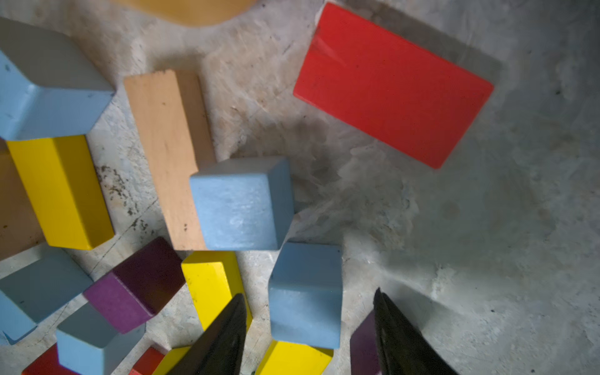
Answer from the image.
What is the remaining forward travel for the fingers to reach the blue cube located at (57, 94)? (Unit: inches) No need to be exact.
1 in
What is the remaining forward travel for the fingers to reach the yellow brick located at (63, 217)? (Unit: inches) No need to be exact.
1 in
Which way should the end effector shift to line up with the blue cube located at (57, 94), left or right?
Left
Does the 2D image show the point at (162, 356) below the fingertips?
Yes
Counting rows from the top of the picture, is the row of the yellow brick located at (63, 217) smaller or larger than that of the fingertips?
Smaller
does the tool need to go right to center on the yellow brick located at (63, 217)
No
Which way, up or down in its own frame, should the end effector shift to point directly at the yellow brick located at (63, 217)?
Up
